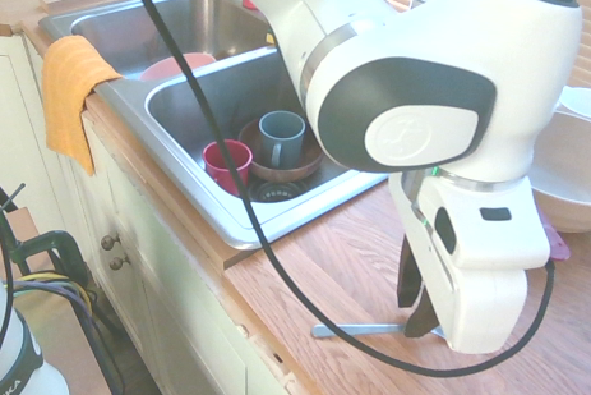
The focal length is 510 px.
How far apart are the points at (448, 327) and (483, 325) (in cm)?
2.9
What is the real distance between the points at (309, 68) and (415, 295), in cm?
30.6
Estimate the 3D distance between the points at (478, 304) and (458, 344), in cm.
3.9
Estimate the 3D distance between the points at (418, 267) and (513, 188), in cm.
16.3
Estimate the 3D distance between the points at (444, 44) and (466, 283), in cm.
16.5
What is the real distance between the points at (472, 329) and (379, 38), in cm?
21.6
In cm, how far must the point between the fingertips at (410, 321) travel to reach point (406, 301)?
2.0
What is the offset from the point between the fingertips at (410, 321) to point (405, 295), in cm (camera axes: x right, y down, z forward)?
-0.4, -2.4, 0.5
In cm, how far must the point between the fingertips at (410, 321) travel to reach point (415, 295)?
2.6
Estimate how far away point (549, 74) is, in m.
0.307
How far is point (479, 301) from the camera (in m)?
0.345
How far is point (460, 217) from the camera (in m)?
0.349
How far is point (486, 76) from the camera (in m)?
0.303
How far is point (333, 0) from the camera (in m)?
0.365
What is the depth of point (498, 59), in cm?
30.1
